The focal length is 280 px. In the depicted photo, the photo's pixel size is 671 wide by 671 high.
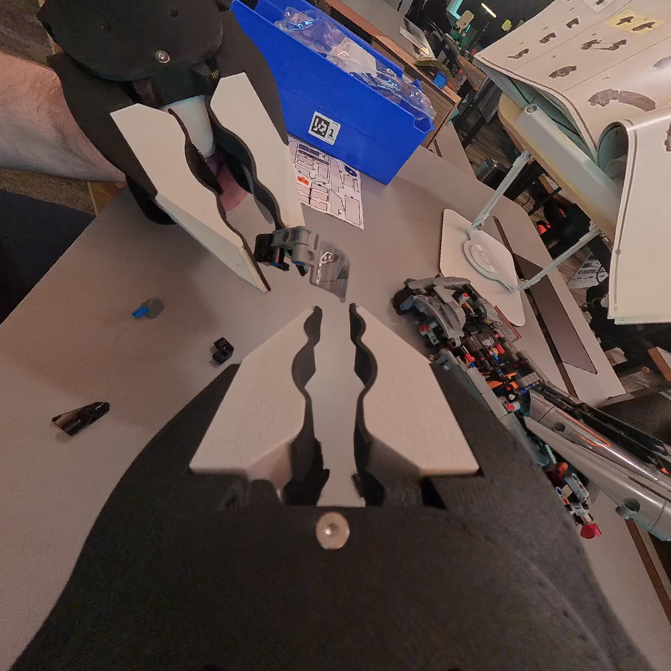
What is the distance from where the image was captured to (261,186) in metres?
0.14

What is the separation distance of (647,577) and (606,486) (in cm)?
21.9

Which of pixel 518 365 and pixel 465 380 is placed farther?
pixel 518 365

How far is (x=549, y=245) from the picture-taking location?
2.31m

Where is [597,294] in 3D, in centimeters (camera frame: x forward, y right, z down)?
(165.3, 153.6, -23.9)

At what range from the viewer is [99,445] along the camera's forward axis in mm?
159

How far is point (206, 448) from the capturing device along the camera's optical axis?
67mm

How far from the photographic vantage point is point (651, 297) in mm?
281

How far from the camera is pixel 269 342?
0.10 meters

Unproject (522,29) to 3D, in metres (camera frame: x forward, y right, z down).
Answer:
(0.396, 0.263, -0.430)

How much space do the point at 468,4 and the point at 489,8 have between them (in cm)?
35.5

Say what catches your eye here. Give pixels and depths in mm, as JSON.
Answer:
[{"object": "blue bin", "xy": [345, 98], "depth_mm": 374}, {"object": "curved grey panel", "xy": [328, 270], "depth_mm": 140}, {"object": "partly built grey Lego car", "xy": [490, 355], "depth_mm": 302}]

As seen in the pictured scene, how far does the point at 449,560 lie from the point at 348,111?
48.6 cm

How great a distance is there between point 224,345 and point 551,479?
0.32 m

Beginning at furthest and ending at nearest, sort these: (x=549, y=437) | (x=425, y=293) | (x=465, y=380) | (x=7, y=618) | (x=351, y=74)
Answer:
1. (x=351, y=74)
2. (x=425, y=293)
3. (x=465, y=380)
4. (x=549, y=437)
5. (x=7, y=618)

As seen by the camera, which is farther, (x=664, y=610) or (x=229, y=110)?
(x=664, y=610)

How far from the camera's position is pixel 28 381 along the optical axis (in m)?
0.16

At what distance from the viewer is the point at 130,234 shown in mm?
231
